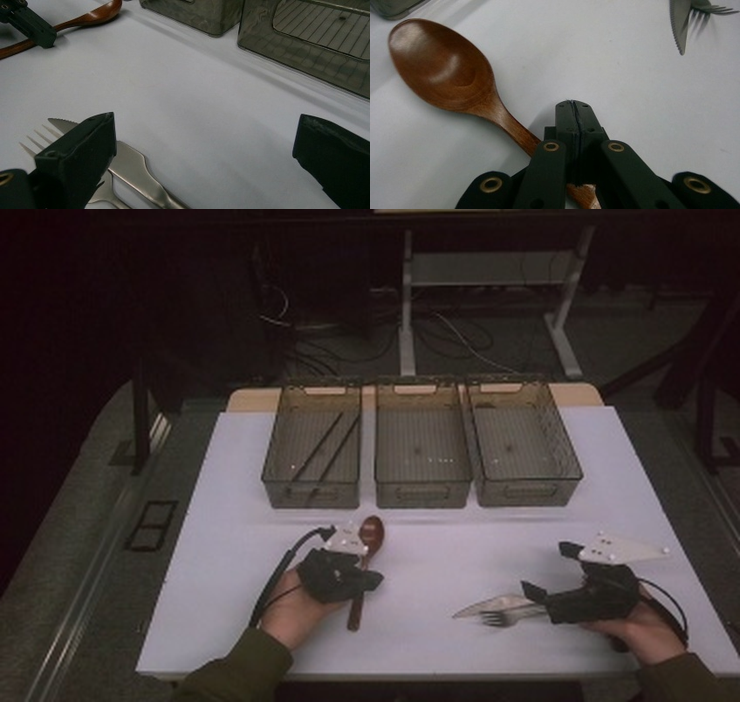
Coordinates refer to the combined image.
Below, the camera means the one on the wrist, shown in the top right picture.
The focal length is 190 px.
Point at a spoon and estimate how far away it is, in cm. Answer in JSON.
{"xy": [441, 65], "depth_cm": 10.3}
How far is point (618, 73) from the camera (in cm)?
14.1
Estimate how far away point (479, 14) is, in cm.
14.7
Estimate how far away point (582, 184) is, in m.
0.079
